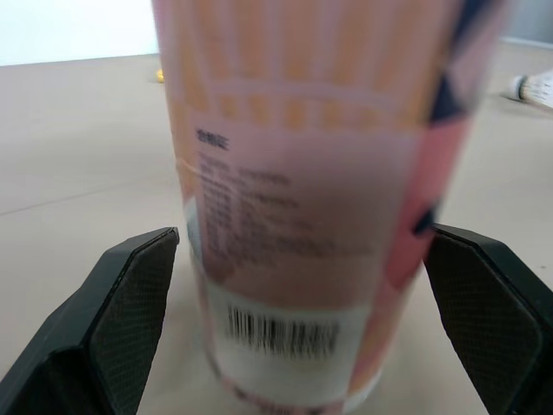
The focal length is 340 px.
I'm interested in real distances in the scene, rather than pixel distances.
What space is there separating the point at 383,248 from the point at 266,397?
4.8 cm

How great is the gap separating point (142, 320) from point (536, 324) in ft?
0.24

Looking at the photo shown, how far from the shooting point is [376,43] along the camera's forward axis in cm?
5.3

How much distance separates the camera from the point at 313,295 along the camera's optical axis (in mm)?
64

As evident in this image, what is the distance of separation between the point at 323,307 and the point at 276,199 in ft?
0.08

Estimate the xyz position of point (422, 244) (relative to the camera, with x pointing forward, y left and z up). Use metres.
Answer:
(0.072, -0.031, -0.008)

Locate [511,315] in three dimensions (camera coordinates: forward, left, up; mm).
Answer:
(61, -43, -20)

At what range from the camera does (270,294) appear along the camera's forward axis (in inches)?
2.55

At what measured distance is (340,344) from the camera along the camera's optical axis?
0.07 metres

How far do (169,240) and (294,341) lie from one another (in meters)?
0.04

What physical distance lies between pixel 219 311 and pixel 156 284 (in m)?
0.02

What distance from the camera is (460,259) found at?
0.07 metres

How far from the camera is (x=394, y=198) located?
6.1cm

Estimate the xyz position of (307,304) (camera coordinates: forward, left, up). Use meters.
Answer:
(0.065, -0.006, -0.018)

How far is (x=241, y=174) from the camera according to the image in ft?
0.19

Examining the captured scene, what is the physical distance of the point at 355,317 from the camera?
7.1cm

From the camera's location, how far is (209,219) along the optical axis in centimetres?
6.4
